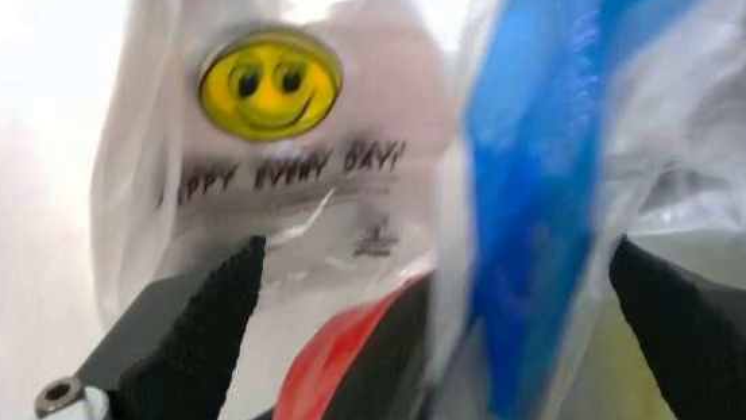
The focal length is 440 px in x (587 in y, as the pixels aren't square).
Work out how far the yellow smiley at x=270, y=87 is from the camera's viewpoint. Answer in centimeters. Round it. Somewhere near 36 cm.
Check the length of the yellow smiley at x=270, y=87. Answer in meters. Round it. Probably 0.11 m.
